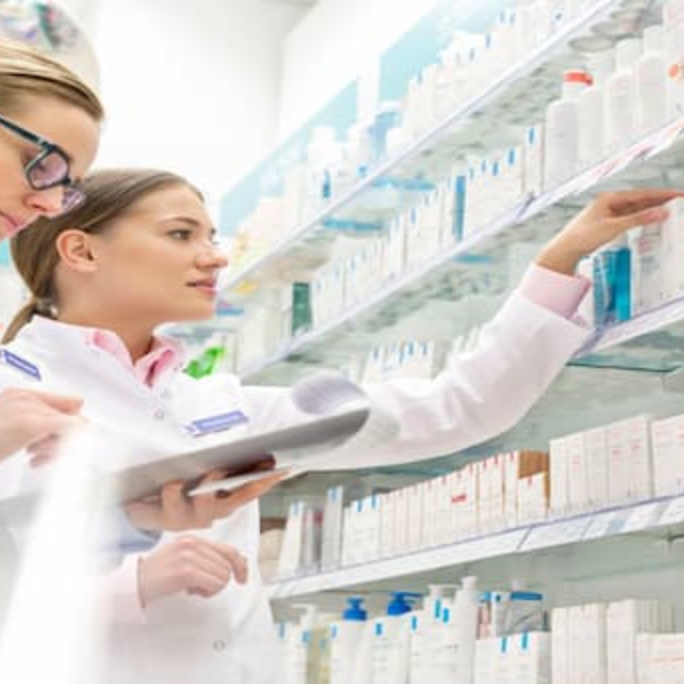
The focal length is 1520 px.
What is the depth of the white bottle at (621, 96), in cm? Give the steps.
Edges: (624, 40), (617, 151)
Real size ≈ 22.2 cm
Size in pixels = sqrt((624 - 617)^2 + (151 - 40)^2) = 111 px
Depth = focal length * real size / size in pixels = 1520 * 22.2 / 111 = 304.0 cm
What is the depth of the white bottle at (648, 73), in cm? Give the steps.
Edges: (649, 26), (651, 132)
Real size ≈ 20.3 cm
Size in pixels = sqrt((651 - 649)^2 + (132 - 26)^2) = 106 px
Depth = focal length * real size / size in pixels = 1520 * 20.3 / 106 = 291.1 cm
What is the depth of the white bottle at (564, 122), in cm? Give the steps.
Edges: (572, 69), (556, 187)
Real size ≈ 25.2 cm
Size in pixels = sqrt((572 - 556)^2 + (187 - 69)^2) = 119 px
Depth = focal length * real size / size in pixels = 1520 * 25.2 / 119 = 321.9 cm
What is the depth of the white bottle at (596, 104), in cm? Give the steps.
Edges: (596, 54), (589, 168)
Real size ≈ 23.4 cm
Size in pixels = sqrt((596 - 589)^2 + (168 - 54)^2) = 114 px
Depth = focal length * real size / size in pixels = 1520 * 23.4 / 114 = 312.0 cm
